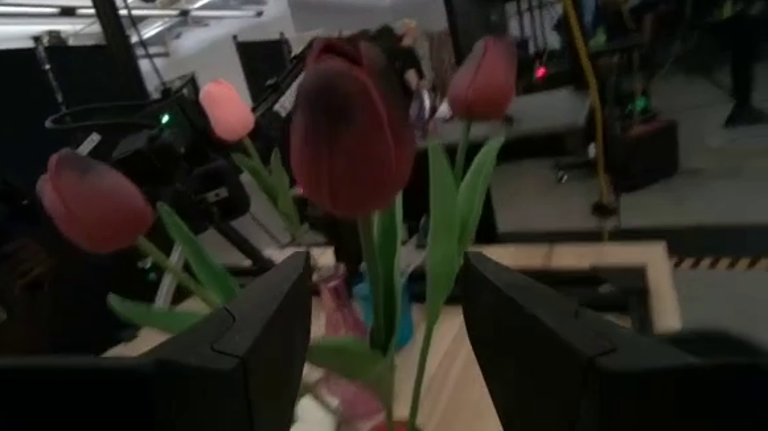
Q: Between the claim that the maroon tulip near [99, 210] is further left than the pink vase near [361, 406] and the claim that the pink vase near [361, 406] is further left than the maroon tulip near [99, 210], which is mistaken, the first claim or the second claim?
A: the second claim
Q: Suppose the maroon tulip near [99, 210] and the pink vase near [361, 406] switched positions. On which side of the pink vase near [361, 406] would the maroon tulip near [99, 210] then be, left or right?
A: right
